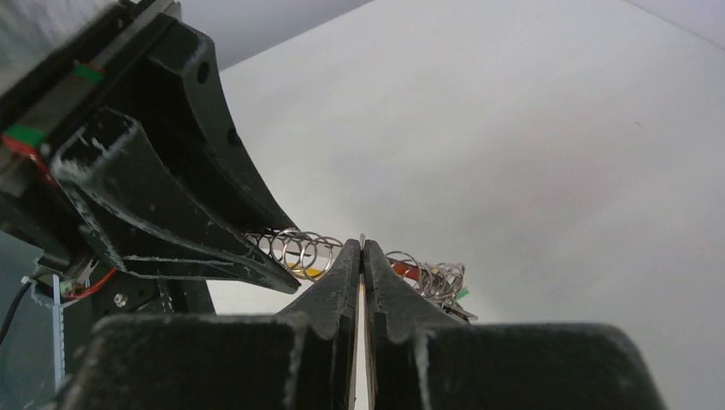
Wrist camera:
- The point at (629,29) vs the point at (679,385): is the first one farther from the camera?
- yes
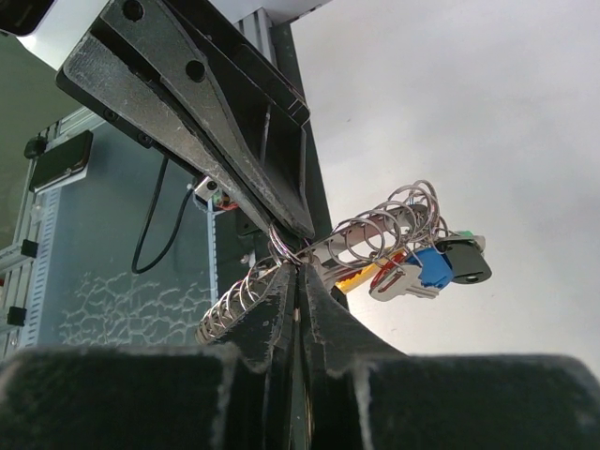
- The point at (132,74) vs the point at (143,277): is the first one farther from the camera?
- no
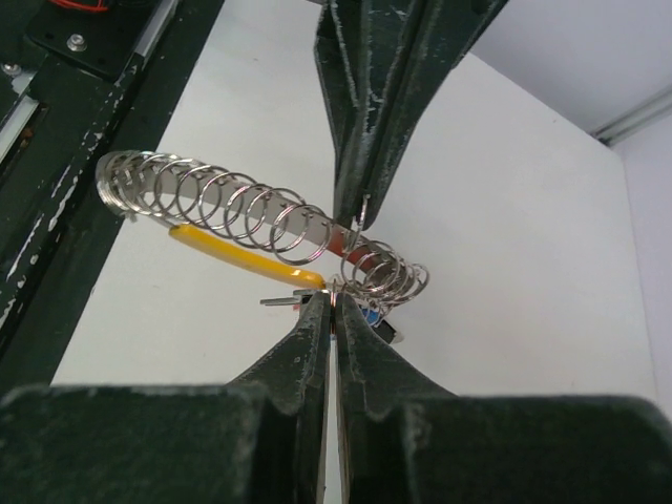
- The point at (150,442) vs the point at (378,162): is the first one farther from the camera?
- no
